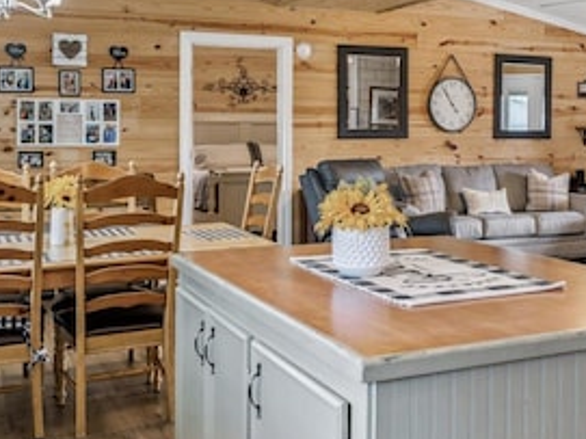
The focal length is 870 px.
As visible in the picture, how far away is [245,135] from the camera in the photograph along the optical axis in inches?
387

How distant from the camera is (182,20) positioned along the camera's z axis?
7.18 metres

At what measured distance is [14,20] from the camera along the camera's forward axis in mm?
6758

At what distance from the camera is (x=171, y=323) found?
3.91 metres

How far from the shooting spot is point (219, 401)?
247 cm

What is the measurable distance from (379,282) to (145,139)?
16.8 ft

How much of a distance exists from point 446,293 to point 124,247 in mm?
1967

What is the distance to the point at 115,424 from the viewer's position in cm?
404

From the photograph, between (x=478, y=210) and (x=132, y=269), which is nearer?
(x=132, y=269)

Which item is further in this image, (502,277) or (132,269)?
(132,269)

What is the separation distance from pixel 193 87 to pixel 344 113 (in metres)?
1.35

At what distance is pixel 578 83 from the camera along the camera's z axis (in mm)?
8676

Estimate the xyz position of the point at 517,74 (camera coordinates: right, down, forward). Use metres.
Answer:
(2.24, -1.44, 8.42)

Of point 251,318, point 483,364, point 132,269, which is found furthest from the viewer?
point 132,269

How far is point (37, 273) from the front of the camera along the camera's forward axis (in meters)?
3.71

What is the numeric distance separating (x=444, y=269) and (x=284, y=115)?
5269mm

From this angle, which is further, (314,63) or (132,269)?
(314,63)

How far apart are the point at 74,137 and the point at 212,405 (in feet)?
15.8

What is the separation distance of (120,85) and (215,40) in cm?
85

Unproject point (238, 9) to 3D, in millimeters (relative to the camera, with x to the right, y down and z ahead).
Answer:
(-448, -1760, 7324)

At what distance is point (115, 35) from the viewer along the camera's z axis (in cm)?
701

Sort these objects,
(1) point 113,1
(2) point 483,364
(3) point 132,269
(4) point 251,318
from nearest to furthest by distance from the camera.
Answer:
(2) point 483,364, (4) point 251,318, (3) point 132,269, (1) point 113,1

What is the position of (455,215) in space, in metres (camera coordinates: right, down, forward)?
(1.40, -0.03, 7.45)
